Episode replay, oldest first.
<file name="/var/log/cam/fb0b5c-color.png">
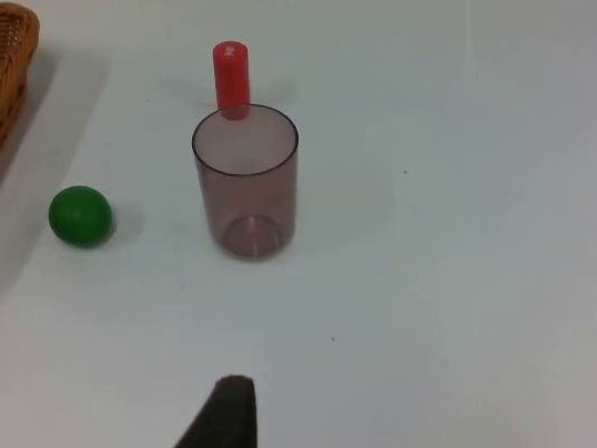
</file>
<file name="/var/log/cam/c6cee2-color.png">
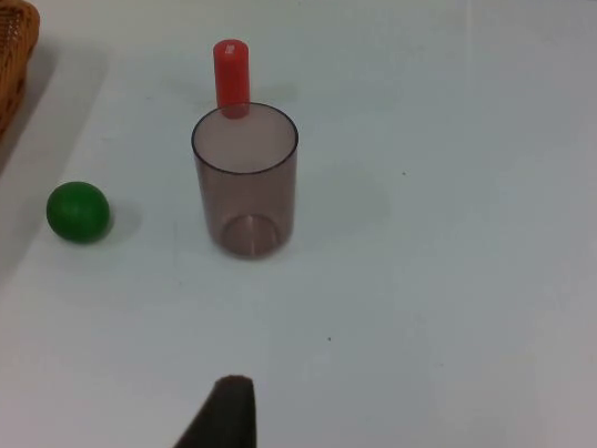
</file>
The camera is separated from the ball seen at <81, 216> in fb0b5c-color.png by 47.8 cm.
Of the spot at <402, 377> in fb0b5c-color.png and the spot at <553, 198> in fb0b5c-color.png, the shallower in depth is the spot at <402, 377> in fb0b5c-color.png.
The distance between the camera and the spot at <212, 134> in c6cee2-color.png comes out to 45.4 cm.
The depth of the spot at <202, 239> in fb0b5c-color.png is 50.8 cm.
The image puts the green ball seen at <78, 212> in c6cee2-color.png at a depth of 47.7 cm.
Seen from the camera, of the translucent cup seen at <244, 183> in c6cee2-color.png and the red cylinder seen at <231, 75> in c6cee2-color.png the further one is the red cylinder.
